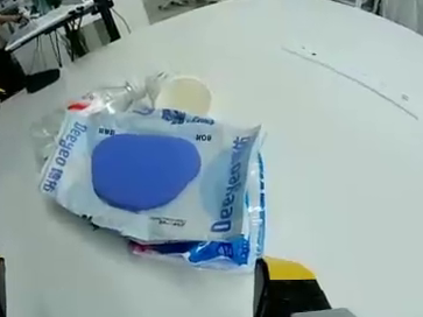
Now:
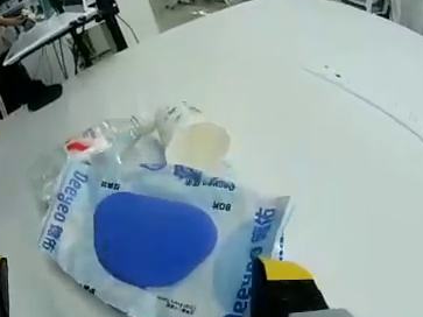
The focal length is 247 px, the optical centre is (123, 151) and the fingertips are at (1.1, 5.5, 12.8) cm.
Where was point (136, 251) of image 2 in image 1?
[130, 179]
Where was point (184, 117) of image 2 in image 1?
[170, 76]
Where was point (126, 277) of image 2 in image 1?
[121, 204]
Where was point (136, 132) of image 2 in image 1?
[129, 96]
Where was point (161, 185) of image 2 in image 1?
[151, 127]
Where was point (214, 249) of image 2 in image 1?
[199, 172]
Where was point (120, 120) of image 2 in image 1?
[115, 88]
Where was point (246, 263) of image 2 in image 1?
[228, 179]
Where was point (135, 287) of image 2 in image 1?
[130, 211]
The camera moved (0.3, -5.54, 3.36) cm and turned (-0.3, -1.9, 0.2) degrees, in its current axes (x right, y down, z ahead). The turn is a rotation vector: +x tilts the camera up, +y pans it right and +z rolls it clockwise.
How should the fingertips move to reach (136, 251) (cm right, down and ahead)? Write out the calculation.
In image 1: (130, 179)
Lens distortion: too large to triangulate
Depth by eye ≈ 18.3 cm
Right of the camera ≈ 1.0 cm
Down from the camera ≈ 7.8 cm
Offset = (right, down, depth) − fingertips = (1.0, 7.8, 18.3) − (1.1, 5.5, 12.8) = (-0.1, 2.3, 5.5) cm
Between the fingers? no
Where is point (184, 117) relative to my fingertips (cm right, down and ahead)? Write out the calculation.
In image 1: (170, 76)
Lens distortion: too large to triangulate
Depth by eye ≈ 24.4 cm
Right of the camera = (x − centre x) × depth / focal length = (184 − 123) × 24.4 / 247 = 6.0 cm
Down from the camera = (y − centre y) × depth / focal length = (117 − 151) × 24.4 / 247 = -3.4 cm
Offset = (right, down, depth) − fingertips = (6.0, -3.4, 24.4) − (1.1, 5.5, 12.8) = (4.9, -8.9, 11.6) cm
Between the fingers? no
